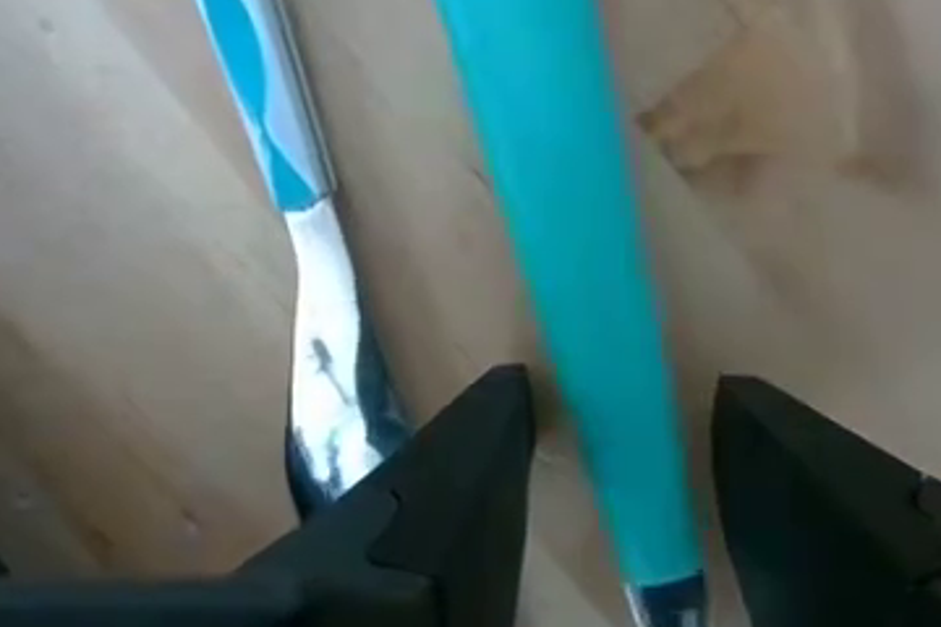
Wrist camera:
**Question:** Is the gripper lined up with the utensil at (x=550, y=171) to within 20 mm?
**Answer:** no

